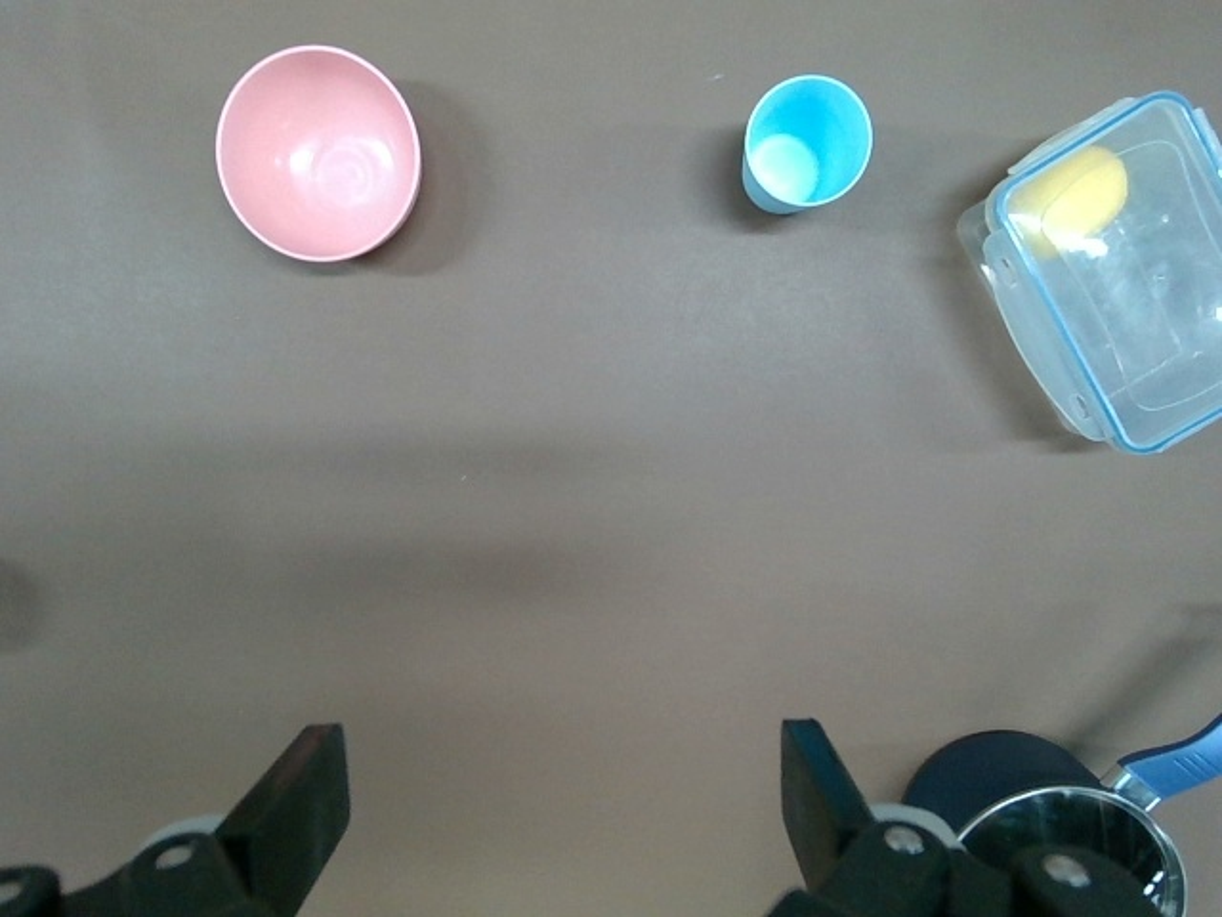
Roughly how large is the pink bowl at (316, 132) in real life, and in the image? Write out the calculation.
Physical span ≈ 13.5 cm
Edge pixels: (318, 46), (318, 260)
Span in pixels = 260 − 46 = 214 px
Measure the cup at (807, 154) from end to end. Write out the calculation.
Physical span ≈ 8.8 cm
Edge pixels: (807, 75), (807, 209)
Span in pixels = 209 − 75 = 134 px
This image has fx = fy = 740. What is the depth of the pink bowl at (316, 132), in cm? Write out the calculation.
Depth = focal length × physical span ÷ span in pixels = 740 × 13.5 ÷ 214 = 46.7 cm
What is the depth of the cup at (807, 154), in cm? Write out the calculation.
Depth = focal length × physical span ÷ span in pixels = 740 × 8.8 ÷ 134 = 48.6 cm
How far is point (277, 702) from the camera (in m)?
0.585
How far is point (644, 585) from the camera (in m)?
0.564
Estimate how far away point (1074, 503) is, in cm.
54.7
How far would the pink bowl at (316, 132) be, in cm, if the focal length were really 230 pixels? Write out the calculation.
Depth = focal length × physical span ÷ span in pixels = 230 × 13.5 ÷ 214 = 14.5 cm
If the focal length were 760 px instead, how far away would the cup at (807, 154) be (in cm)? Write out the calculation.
Depth = focal length × physical span ÷ span in pixels = 760 × 8.8 ÷ 134 = 49.9 cm
